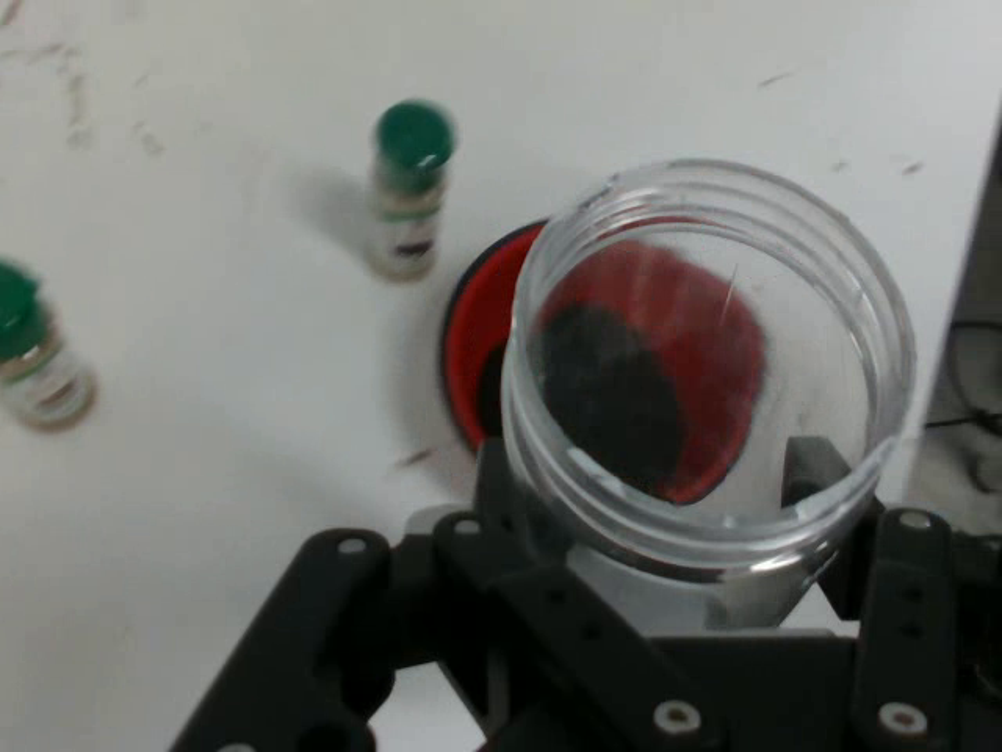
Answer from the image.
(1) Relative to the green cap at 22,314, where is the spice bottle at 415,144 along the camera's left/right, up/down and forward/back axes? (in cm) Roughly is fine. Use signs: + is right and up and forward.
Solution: [+15, +8, +5]
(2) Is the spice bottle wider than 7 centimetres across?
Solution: no
